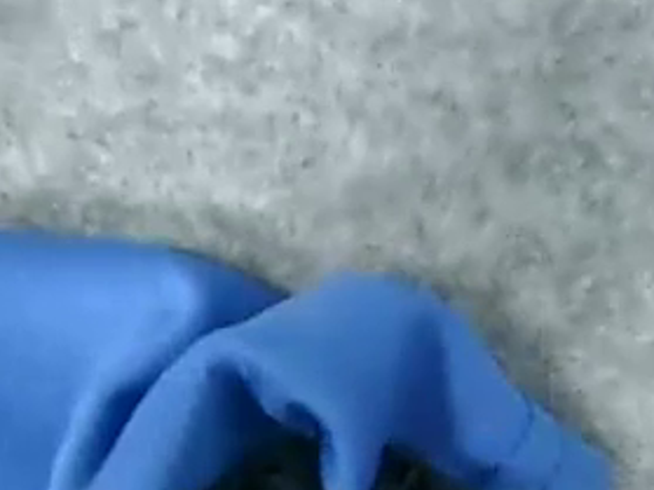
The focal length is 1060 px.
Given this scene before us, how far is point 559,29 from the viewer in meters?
0.12

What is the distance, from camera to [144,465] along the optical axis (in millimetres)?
116

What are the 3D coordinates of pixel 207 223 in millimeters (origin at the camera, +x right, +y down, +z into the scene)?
(-14, -2, 125)

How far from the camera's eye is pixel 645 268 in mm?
120

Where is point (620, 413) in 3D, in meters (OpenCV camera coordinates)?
(0.035, 0.020, 0.125)

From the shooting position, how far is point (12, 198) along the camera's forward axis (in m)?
0.13

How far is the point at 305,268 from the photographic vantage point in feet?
0.41

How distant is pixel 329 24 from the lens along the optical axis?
118 mm

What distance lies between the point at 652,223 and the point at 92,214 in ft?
0.21

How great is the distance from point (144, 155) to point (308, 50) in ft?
0.07

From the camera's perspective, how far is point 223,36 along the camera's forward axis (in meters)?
0.12

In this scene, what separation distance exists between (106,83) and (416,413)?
0.05 metres

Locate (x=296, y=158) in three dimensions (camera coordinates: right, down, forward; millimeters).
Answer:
(-3, -10, 122)

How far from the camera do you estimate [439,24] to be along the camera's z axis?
11.6cm

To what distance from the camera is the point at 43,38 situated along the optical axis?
12.1 cm

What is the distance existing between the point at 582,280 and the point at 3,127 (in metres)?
0.07

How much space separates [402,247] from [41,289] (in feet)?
0.13

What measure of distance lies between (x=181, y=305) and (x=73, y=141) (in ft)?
0.07
